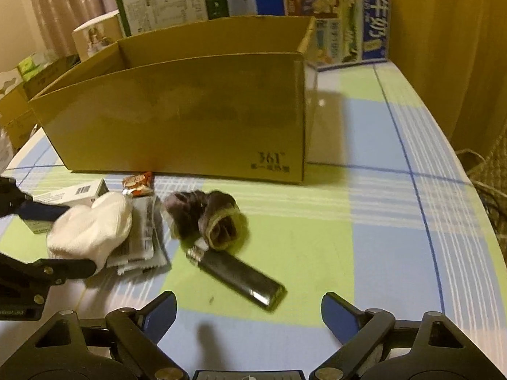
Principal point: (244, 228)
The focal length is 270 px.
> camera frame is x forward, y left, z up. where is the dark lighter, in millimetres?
204, 15, -29
